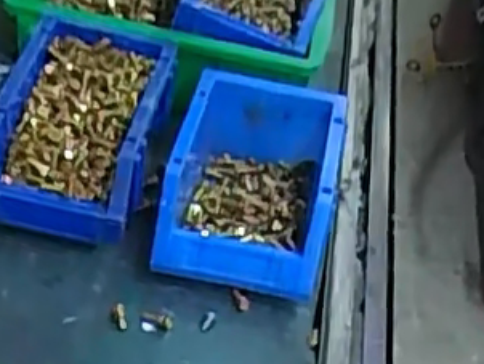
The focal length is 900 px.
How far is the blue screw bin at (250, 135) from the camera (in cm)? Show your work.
Opposite edges: (271, 81), (229, 287)
Physical span ~ 14.6 cm
Apparent span = sqrt((271 - 229)**2 + (287 - 81)**2) = 210 px
Depth = focal length * physical span / apparent span = 900 * 14.6 / 210 = 62.6 cm
